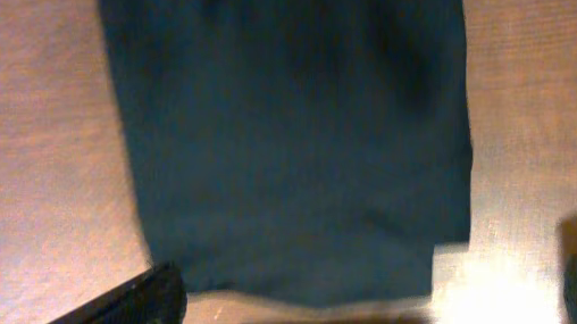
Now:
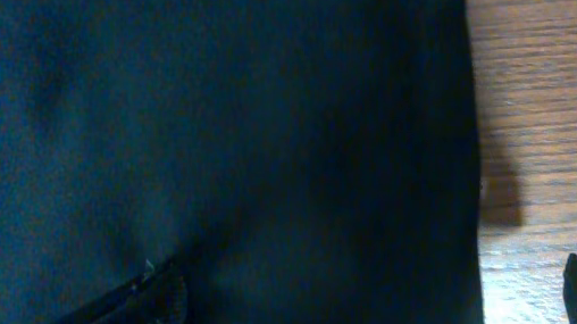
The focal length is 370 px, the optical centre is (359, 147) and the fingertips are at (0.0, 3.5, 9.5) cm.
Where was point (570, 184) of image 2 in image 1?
[526, 60]
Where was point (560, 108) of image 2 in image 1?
[518, 9]
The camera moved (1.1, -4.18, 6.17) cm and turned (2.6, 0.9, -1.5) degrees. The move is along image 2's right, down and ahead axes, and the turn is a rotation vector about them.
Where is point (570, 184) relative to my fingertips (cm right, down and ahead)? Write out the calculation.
Match in image 1: (526, 60)
Lens distortion: small
Without the rotation = (526, 60) rotated by (-2.6, -0.9, 1.5) degrees = (520, 82)
Parallax in y = 82 - 184 = -102 px
Pixels from centre = 82 - 147 = -65 px
Depth = (focal length · move down - pixels from centre · move ahead) / parallax = (370 · (-4.18) - (-65) · 6.17) / (-102) = (-1546.6 - (-401.05)) / (-102) = -1145.55 / (-102) = 11.2 cm
Right of the camera = (x - centre x) · depth / focal length = (570 - 359) · 11.2 / 370 = 6.4 cm
Down from the camera = (y - centre y) · depth / focal length = (184 - 147) · 11.2 / 370 = 1.1 cm
Offset = (right, down, depth) - fingertips = (6.4, 1.1, 11.2) - (0.0, 3.5, 9.5) = (6.4, -2.4, 1.7) cm
Would closing now pinch that exact spot? no
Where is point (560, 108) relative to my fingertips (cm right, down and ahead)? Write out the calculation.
Match in image 1: (518, 9)
Lens distortion: small
Without the rotation = (518, 9) rotated by (-2.6, -0.9, 1.5) degrees = (512, 33)
Parallax in y = 33 - 108 = -75 px
Pixels from centre = 33 - 147 = -114 px
Depth = (focal length · move down - pixels from centre · move ahead) / parallax = (370 · (-4.18) - (-114) · 6.17) / (-75) = (-1546.6 - (-703.38)) / (-75) = -843.22 / (-75) = 11.2 cm
Right of the camera = (x - centre x) · depth / focal length = (560 - 359) · 11.2 / 370 = 6.1 cm
Down from the camera = (y - centre y) · depth / focal length = (108 - 147) · 11.2 / 370 = -1.2 cm
Offset = (right, down, depth) - fingertips = (6.1, -1.2, 11.2) - (0.0, 3.5, 9.5) = (6.1, -4.7, 1.7) cm
Would closing now pinch that exact spot? no
